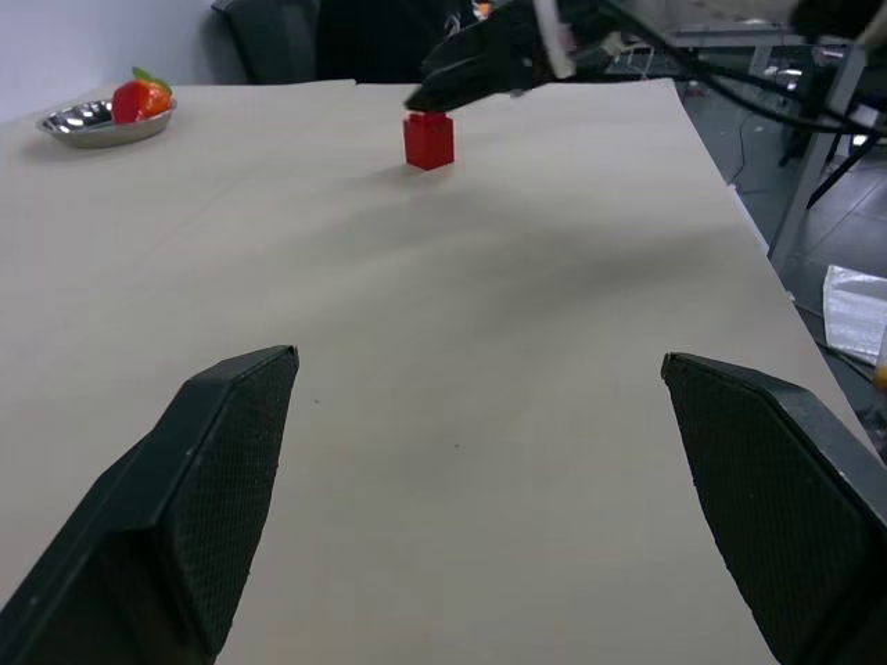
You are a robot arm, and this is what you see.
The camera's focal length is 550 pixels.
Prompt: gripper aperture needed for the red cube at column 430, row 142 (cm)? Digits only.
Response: 4.3

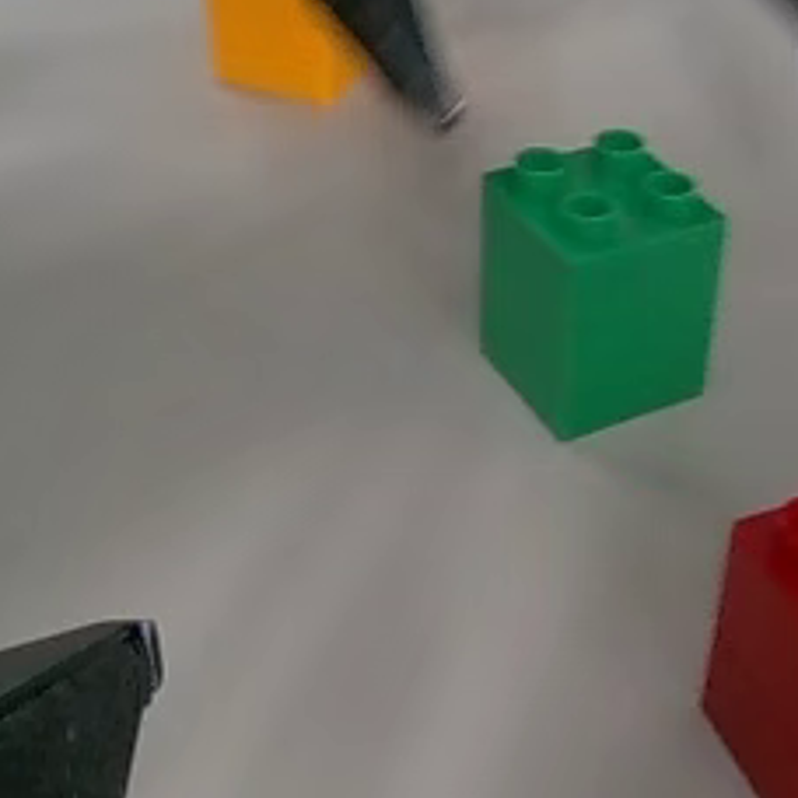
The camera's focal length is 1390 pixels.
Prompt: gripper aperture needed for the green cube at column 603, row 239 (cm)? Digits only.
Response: 4.2

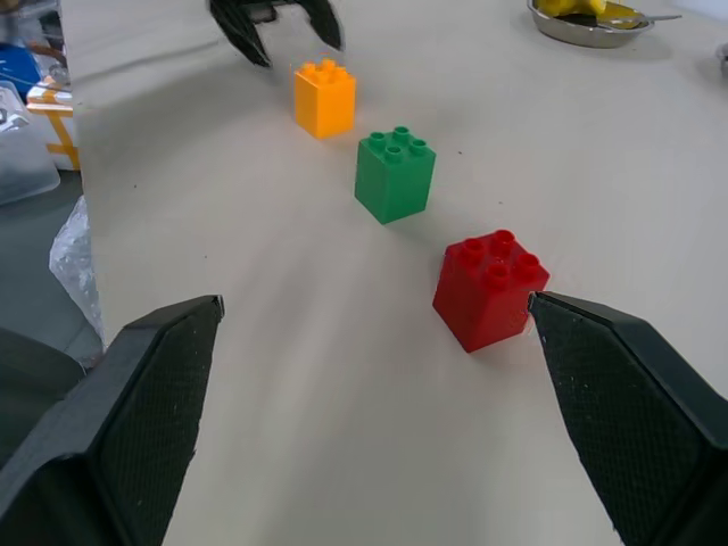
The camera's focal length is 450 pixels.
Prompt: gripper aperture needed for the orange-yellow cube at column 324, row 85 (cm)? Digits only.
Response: 4.2

